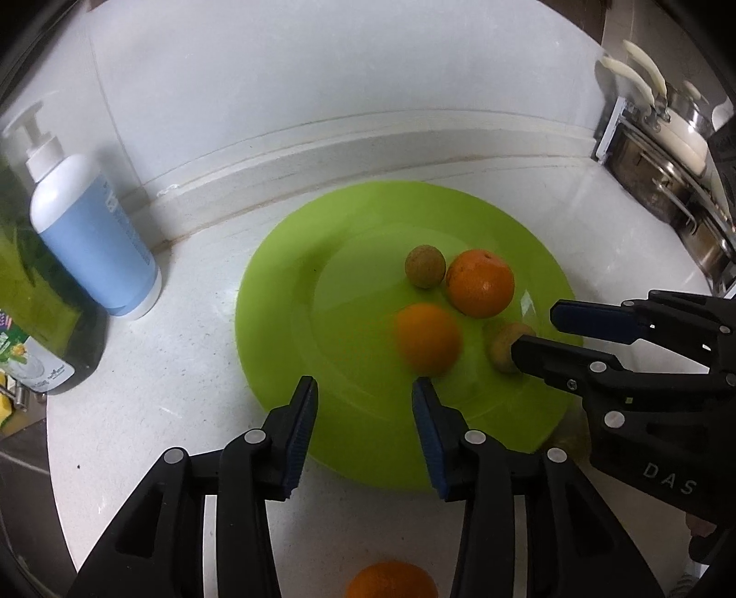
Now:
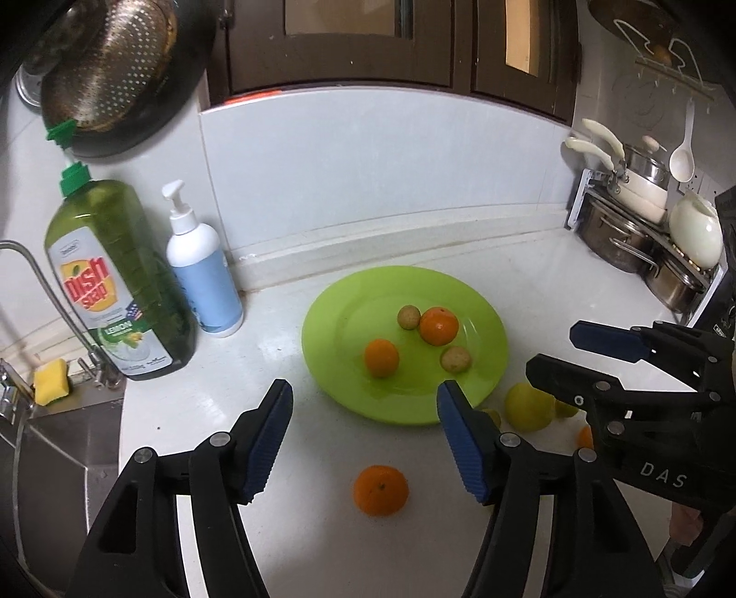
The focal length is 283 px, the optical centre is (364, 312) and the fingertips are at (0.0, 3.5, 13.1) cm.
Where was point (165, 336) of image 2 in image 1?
[56, 340]
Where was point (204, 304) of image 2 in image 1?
[93, 278]
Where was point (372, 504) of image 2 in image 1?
out of view
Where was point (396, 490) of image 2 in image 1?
out of view
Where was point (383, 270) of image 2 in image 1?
[376, 189]
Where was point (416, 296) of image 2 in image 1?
[435, 231]
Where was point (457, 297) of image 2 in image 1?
[499, 236]
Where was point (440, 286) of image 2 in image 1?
[471, 216]
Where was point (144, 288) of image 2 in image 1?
[6, 281]
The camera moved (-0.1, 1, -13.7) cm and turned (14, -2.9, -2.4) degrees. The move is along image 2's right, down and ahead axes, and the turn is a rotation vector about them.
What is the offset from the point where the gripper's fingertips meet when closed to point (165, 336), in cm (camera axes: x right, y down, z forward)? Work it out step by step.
Match in image 1: (56, 340)
Lens distortion: too large to triangulate
Depth ≈ 24.3 cm
Right of the camera ≈ -20.9 cm
Down from the camera ≈ 2.5 cm
Offset = (right, down, depth) − fingertips = (-20.9, 2.5, 24.3) − (0.0, 3.5, 13.1) = (-20.9, -1.0, 11.2) cm
Between the fingers? no
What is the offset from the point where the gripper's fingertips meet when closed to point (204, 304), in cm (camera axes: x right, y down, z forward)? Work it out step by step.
Match in image 1: (93, 278)
Lens distortion: too large to triangulate
Depth ≈ 26.9 cm
Right of the camera ≈ -17.2 cm
Down from the camera ≈ -0.9 cm
Offset = (right, down, depth) − fingertips = (-17.2, -0.9, 26.9) − (0.0, 3.5, 13.1) = (-17.2, -4.4, 13.8) cm
Between the fingers? no
